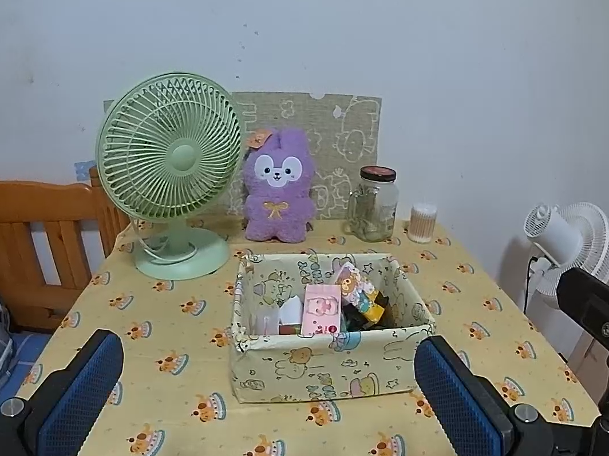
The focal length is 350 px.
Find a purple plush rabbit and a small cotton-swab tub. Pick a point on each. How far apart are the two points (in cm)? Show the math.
Purple plush rabbit: at (279, 194), depth ~ 64.8 cm
Small cotton-swab tub: at (422, 223), depth ~ 66.2 cm
Gap across the image ~ 29.6 cm
Depth gap = 66.2 - 64.8 = 1.4 cm
Distance = sqrt(gap across the image**2 + depth gap**2) = sqrt(29.6**2 + 1.4**2) = 29.6 cm
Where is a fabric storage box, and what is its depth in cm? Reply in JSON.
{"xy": [320, 370], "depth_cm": 30.9}
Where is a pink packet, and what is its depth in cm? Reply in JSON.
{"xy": [322, 310], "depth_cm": 35.7}
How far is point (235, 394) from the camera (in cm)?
32.8
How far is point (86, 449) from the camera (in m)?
0.261
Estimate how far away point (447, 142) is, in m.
0.711
